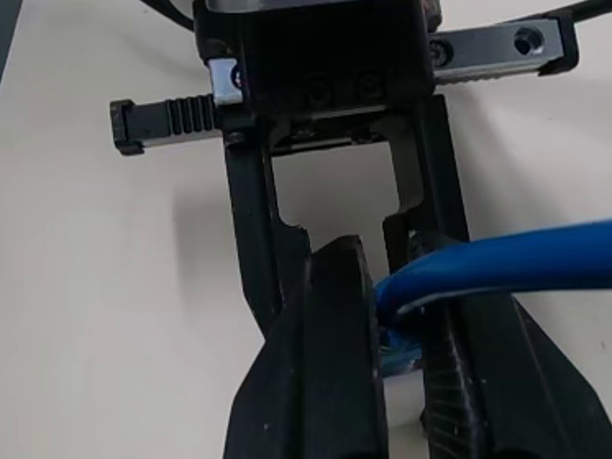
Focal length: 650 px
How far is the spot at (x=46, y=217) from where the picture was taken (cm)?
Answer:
19.5 cm.
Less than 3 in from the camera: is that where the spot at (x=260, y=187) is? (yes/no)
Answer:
No.
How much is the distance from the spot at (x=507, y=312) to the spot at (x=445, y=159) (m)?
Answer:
0.066 m.
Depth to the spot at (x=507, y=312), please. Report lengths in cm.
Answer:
7.4 cm.
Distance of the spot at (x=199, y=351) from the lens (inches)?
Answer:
6.6 in.
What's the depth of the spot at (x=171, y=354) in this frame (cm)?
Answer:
16.8 cm.
